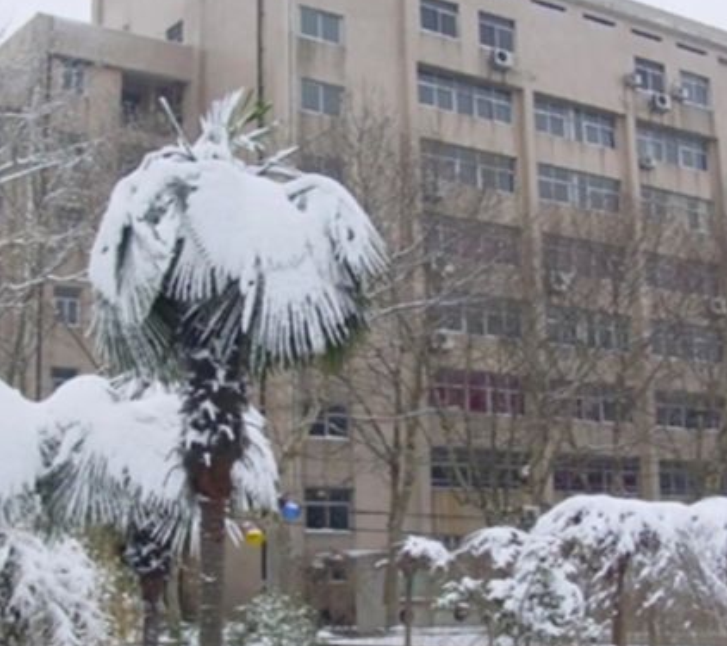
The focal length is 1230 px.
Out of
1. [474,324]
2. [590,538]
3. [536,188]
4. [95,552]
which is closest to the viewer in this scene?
[95,552]

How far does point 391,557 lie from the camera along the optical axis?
27.1 meters

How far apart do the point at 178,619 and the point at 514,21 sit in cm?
2494

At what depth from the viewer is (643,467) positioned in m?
38.2

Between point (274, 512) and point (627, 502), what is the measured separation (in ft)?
18.2

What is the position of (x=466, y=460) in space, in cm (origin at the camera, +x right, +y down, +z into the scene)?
(273, 367, 3293)

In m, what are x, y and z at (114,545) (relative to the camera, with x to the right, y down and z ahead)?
(-2.25, 2.01, 11.15)

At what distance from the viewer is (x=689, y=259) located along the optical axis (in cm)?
3351

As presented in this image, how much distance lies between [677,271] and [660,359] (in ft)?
7.92

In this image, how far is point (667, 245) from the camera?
33.8 metres

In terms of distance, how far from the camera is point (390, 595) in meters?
30.4

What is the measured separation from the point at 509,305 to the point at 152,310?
22.6 meters

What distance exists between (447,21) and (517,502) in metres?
16.7

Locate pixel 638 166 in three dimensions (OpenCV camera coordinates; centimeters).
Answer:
(957, -546, 4312)

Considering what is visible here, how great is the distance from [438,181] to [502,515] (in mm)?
8186

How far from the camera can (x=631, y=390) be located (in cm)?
3214

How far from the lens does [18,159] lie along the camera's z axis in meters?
20.8

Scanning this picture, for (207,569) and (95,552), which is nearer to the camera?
(207,569)

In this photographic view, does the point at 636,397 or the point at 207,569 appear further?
the point at 636,397

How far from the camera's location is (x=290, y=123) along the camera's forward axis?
3318cm

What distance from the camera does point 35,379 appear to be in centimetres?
3105

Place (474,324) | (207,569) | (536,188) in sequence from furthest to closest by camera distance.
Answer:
(536,188)
(474,324)
(207,569)

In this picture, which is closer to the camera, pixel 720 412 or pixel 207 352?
pixel 207 352
